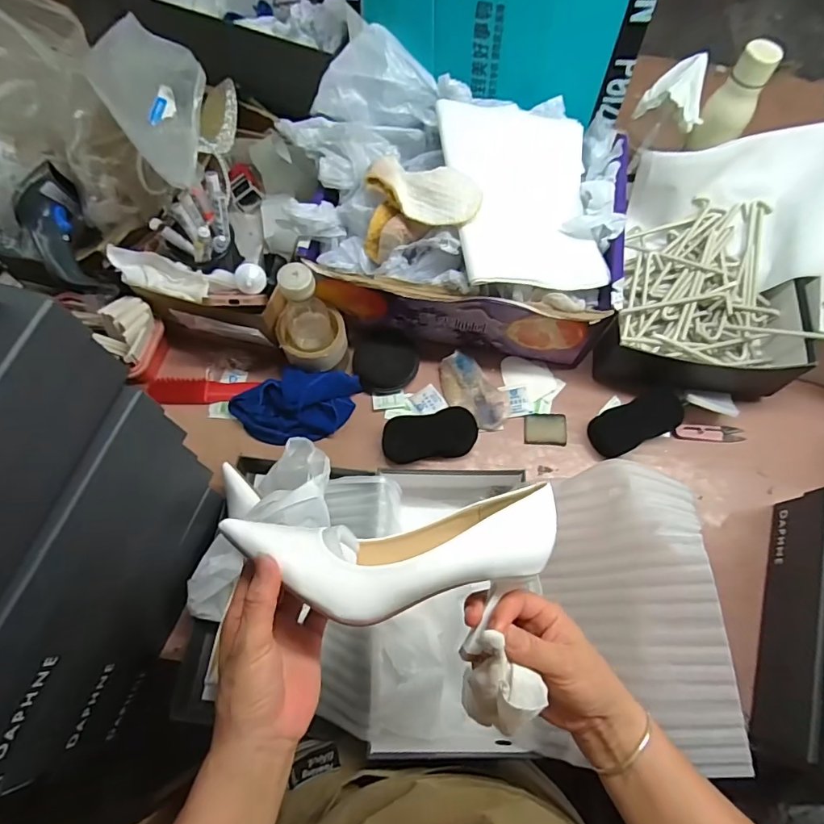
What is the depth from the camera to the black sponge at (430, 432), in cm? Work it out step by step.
Opposite edges: (381, 442), (478, 429)
True size across the line of sight ≈ 13.6 cm
Size in pixels = √((478 - 381)² + (442 - 429)²) = 98 px
Focal length ≈ 480 px
Depth = focal length · true size / size in pixels = 480 · 13.6 / 98 = 66.6 cm
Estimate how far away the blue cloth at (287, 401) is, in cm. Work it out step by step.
Opposite edges: (227, 407), (362, 390)
True size across the line of sight ≈ 18.7 cm
Size in pixels = √((362 - 227)² + (407 - 390)²) = 136 px
Depth = focal length · true size / size in pixels = 480 · 18.7 / 136 = 66.0 cm
